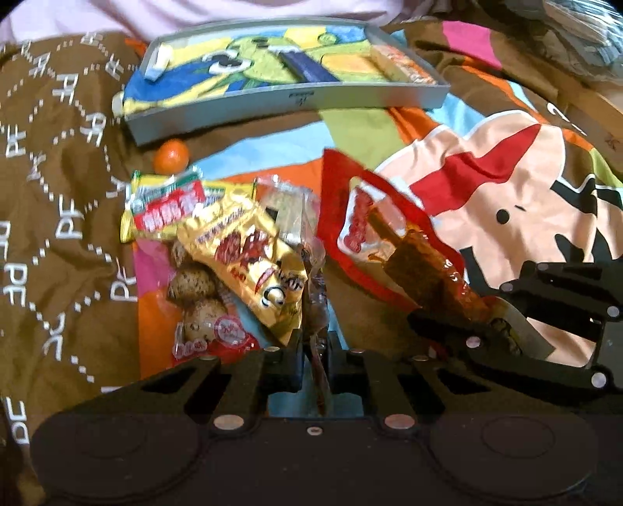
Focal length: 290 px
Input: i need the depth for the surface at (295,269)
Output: About 189 millimeters
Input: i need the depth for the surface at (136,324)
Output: About 166 millimeters
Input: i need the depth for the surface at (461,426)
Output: About 51 millimeters
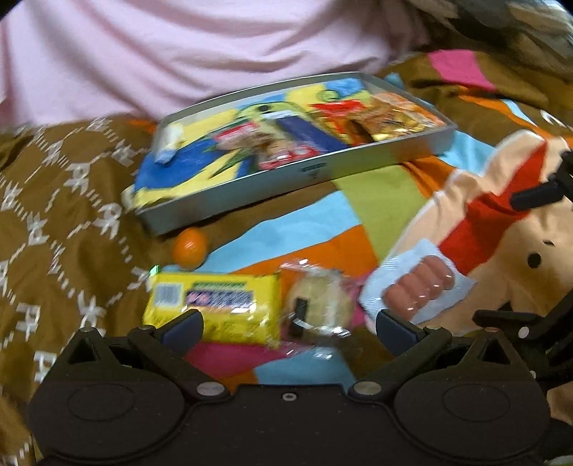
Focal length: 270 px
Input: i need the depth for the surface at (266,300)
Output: About 184 millimeters
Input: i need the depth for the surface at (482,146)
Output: About 249 millimeters
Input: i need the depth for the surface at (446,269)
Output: About 189 millimeters
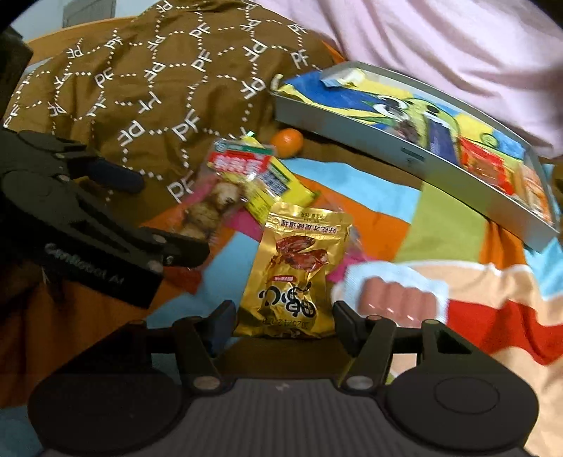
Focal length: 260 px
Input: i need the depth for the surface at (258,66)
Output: About 274 millimeters
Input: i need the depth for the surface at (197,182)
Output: About 245 millimeters
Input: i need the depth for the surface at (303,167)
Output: About 250 millimeters
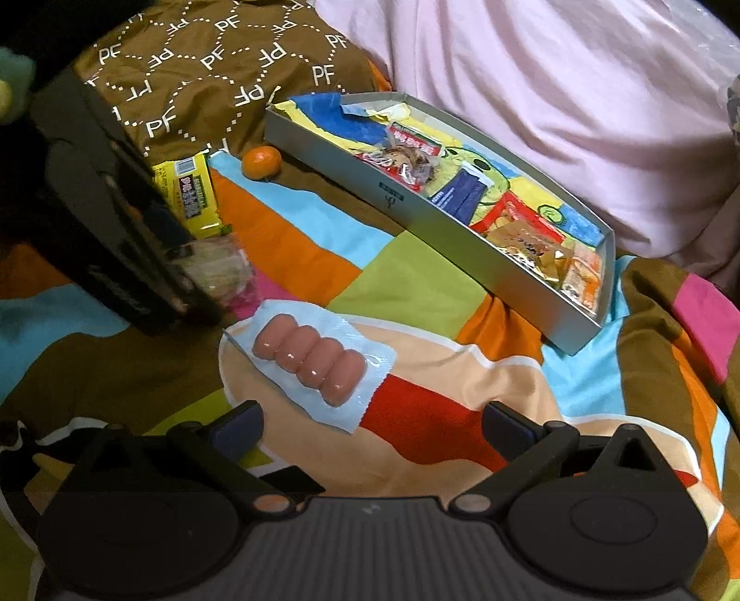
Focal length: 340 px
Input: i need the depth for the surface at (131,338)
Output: About 146 millimeters
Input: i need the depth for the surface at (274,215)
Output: About 237 millimeters
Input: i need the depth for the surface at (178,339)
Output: About 164 millimeters
